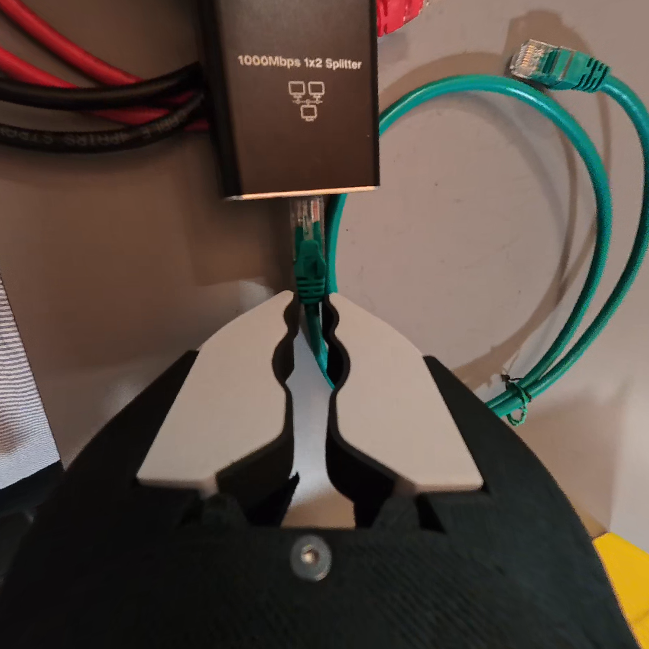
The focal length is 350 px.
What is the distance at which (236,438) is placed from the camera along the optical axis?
0.072m

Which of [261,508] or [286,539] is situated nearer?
[286,539]

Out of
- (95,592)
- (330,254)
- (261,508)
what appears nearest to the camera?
(95,592)

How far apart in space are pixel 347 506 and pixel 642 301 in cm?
23.7

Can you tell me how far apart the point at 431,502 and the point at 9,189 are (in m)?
0.148

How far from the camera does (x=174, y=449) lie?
6.9cm

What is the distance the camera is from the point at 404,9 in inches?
4.78

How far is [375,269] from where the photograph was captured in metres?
0.164

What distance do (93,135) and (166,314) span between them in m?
0.063

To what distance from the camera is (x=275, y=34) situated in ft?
0.302

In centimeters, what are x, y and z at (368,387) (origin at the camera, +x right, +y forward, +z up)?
(1.1, 8.7, -1.5)

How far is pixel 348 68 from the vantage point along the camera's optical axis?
0.102 m

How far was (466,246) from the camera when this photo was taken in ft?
0.588

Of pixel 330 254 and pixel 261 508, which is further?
pixel 261 508

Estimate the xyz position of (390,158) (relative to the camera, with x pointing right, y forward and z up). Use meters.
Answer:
(0.028, 0.153, 0.073)

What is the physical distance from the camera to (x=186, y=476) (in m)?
0.065

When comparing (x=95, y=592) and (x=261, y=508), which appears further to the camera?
(x=261, y=508)

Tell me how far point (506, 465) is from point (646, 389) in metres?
0.287

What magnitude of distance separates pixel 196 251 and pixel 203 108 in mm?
48

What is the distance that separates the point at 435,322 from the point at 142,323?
5.43 inches

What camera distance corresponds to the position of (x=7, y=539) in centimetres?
76.8

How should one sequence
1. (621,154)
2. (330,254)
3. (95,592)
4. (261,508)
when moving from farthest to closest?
(621,154)
(261,508)
(330,254)
(95,592)

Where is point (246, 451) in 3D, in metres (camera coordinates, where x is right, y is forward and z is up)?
(-0.016, 0.069, -0.025)
